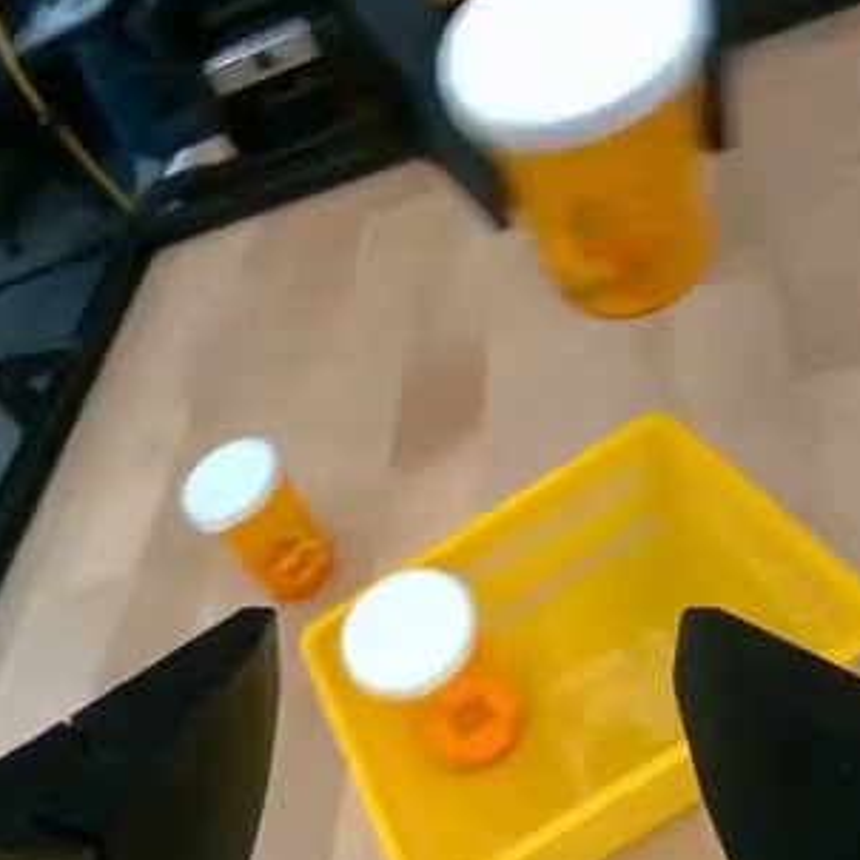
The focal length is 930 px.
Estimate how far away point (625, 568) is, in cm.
34.7
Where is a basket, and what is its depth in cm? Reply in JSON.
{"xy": [645, 536], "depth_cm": 34.4}
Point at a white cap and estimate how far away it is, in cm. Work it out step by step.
Position in the image: (573, 38)
Edge pixels: (439, 58), (699, 58)
Apparent size = 699 - 439 = 260 px
Actual size ≈ 4.3 cm
Depth = focal length · actual size / apparent size = 930 · 4.3 / 260 = 15.4 cm
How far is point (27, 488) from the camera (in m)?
0.558
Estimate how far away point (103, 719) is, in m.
0.077
